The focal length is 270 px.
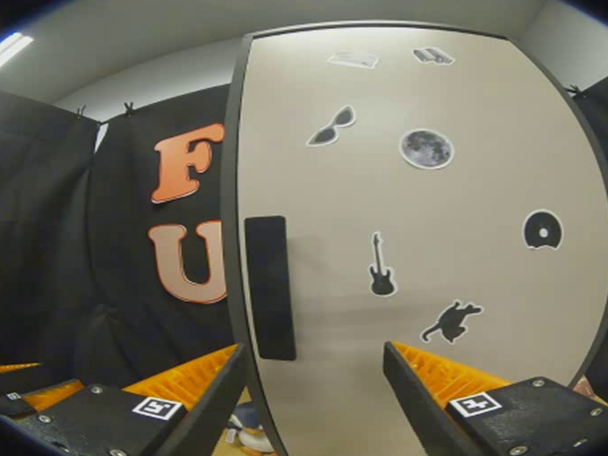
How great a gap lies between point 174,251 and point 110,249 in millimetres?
300

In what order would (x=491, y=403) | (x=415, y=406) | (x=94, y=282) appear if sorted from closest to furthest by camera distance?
1. (x=491, y=403)
2. (x=415, y=406)
3. (x=94, y=282)

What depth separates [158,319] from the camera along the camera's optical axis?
98.1 centimetres

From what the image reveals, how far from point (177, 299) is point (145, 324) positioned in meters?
0.219

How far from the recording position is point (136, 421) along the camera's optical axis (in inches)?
1.90

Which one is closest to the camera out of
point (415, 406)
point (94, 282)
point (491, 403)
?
point (491, 403)

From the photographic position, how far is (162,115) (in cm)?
95.7

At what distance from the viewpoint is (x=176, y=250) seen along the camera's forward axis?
0.995 meters

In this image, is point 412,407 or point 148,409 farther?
point 412,407

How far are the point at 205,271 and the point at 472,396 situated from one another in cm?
105.3

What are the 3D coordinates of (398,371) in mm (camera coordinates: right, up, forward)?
(47, -79, 110)

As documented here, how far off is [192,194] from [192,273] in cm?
35.7

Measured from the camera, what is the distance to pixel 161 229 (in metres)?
0.985

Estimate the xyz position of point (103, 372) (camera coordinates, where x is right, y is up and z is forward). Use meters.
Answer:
(-0.968, -0.726, 0.787)

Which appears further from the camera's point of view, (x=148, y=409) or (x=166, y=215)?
(x=166, y=215)

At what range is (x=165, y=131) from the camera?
0.975 metres

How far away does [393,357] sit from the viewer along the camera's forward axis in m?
0.121

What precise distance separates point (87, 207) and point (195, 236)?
53.7 centimetres

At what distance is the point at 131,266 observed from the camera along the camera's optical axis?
0.937 metres

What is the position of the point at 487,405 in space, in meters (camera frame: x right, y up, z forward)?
(0.061, -0.065, 0.052)

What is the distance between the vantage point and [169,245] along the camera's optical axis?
990mm

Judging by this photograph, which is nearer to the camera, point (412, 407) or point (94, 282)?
point (412, 407)

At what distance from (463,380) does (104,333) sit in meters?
1.290
